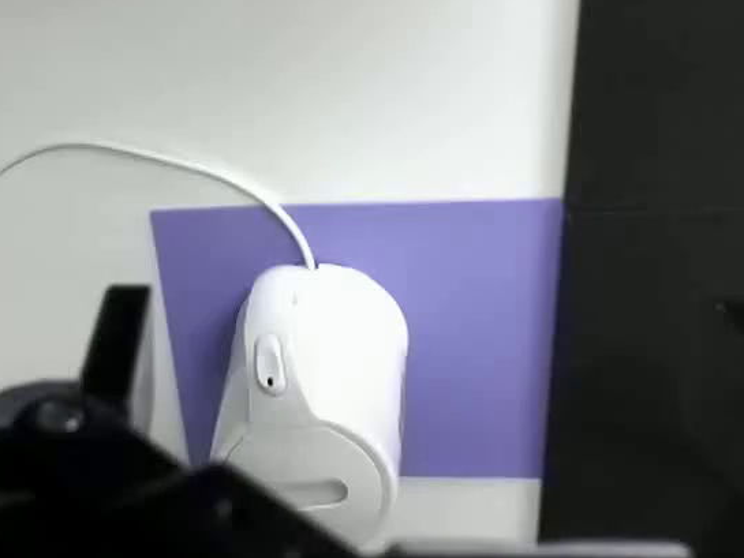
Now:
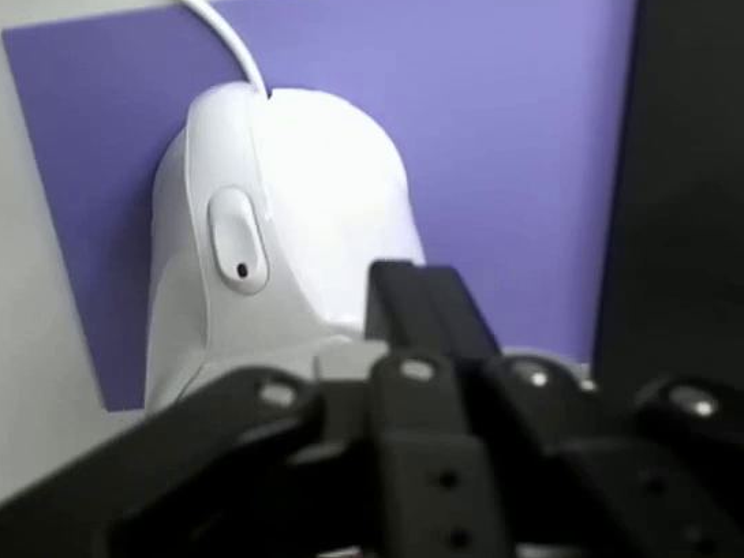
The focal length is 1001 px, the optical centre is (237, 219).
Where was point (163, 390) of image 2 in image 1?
[220, 449]
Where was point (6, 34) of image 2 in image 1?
[152, 213]
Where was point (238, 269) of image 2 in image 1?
[268, 381]
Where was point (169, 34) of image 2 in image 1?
[254, 223]
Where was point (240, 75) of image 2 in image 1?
[297, 254]
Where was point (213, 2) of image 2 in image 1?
[284, 206]
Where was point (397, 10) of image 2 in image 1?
[403, 222]
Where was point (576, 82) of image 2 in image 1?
[525, 278]
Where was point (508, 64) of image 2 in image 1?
[477, 263]
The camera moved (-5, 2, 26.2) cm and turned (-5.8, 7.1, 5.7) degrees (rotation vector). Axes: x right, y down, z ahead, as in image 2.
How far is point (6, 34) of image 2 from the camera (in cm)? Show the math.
Same point in image 1: (152, 213)
Lens distortion: small
Without the rotation = (152, 213) rotated by (5.8, -7.1, -5.7) degrees = (19, 125)
Parallax in y = 125 - 34 = 91 px
Pixels from centre = 125 - 219 = -94 px
Depth = (focal length * move down - pixels from centre * move ahead) / parallax = (1001 * 2 - (-94) * 26.2) / 91 = (2002 - (-2462.8)) / 91 = 4464.8 / 91 = 49.1 cm
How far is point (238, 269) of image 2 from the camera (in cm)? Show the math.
Same point in image 1: (268, 381)
Lens distortion: small
Without the rotation = (268, 381) rotated by (5.8, -7.1, -5.7) degrees = (155, 281)
Parallax in x = 155 - 238 = -83 px
Pixels from centre = 155 - 237 = -82 px
Depth = (focal length * move right - pixels from centre * move ahead) / parallax = (1001 * (-5) - (-82) * 26.2) / (-83) = (-5005 - (-2148.4)) / (-83) = -2856.6 / (-83) = 34.4 cm
